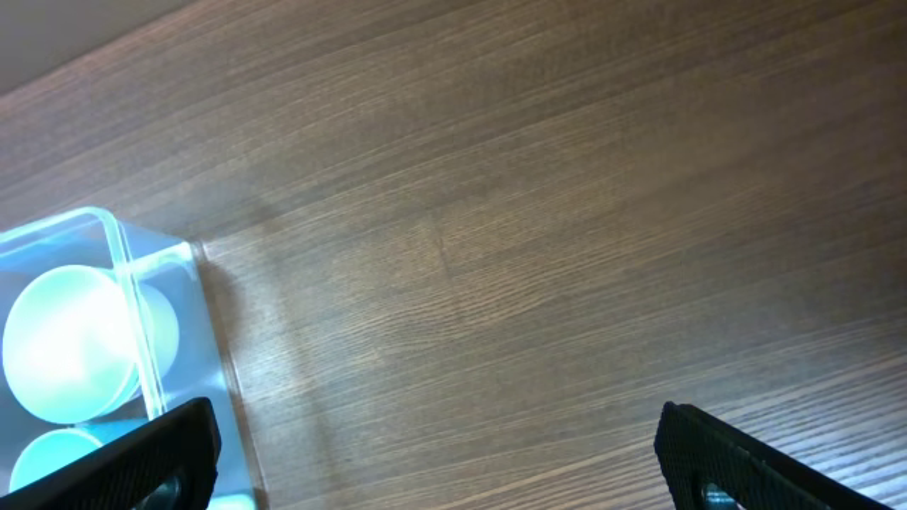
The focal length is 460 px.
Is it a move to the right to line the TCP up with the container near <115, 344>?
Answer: No.
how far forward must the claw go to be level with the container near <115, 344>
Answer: Approximately 9.8 inches.
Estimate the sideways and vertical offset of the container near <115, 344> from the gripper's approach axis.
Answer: 11.4 inches to the left, then 6.4 inches down.
